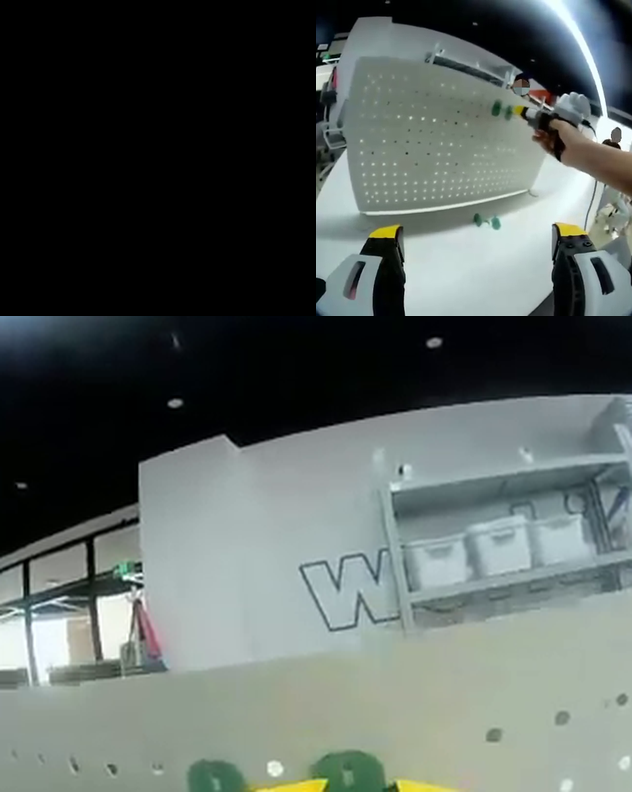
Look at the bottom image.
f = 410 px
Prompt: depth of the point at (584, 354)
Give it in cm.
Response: about 222 cm

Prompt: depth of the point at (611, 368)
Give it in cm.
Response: about 229 cm

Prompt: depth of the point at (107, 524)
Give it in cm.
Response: about 364 cm

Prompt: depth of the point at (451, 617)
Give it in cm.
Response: about 225 cm

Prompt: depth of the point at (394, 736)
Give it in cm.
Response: about 13 cm

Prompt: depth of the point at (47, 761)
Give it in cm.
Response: about 15 cm

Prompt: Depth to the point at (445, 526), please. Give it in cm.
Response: about 250 cm

